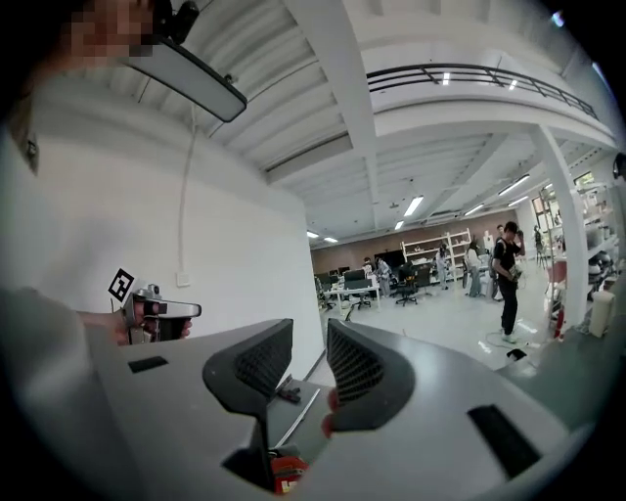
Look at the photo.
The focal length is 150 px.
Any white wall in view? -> Yes
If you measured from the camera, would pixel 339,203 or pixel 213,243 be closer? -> Pixel 213,243
